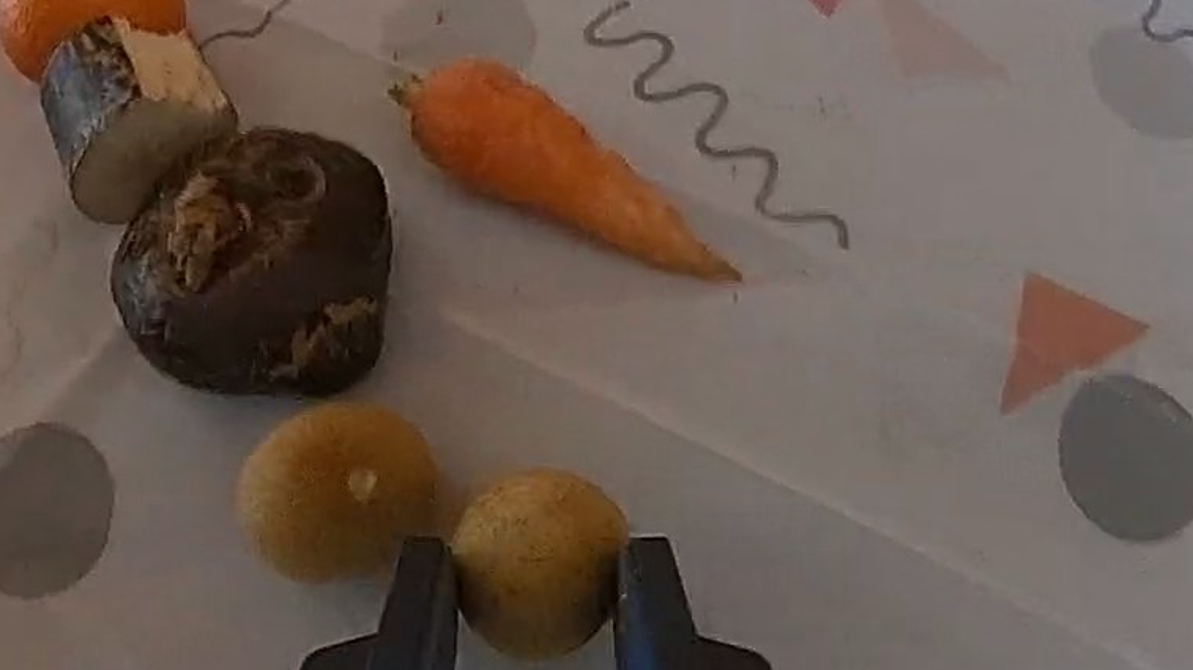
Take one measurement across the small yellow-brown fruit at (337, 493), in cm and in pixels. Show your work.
True size: about 2.9 cm
Edge pixels: (265, 563), (410, 423)
Size in pixels = sqrt((410 - 265)^2 + (563 - 423)^2) = 202 px
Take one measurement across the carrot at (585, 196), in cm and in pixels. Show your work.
True size: about 6.4 cm
Edge pixels: (408, 74), (712, 283)
Size in pixels = sqrt((712 - 408)^2 + (283 - 74)^2) = 369 px
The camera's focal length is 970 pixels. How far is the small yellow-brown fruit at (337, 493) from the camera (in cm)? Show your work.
Depth = focal length * true size / size in pixels = 970 * 2.9 / 202 = 13.9 cm
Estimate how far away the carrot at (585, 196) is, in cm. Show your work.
Depth = focal length * true size / size in pixels = 970 * 6.4 / 369 = 16.8 cm
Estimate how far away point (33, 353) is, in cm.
16.2
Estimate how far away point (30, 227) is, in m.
0.174
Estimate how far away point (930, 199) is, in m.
0.165
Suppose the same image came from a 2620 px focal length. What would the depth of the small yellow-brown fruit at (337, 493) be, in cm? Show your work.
Depth = focal length * true size / size in pixels = 2620 * 2.9 / 202 = 37.6 cm
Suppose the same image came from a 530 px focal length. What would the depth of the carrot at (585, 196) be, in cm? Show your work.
Depth = focal length * true size / size in pixels = 530 * 6.4 / 369 = 9.2 cm
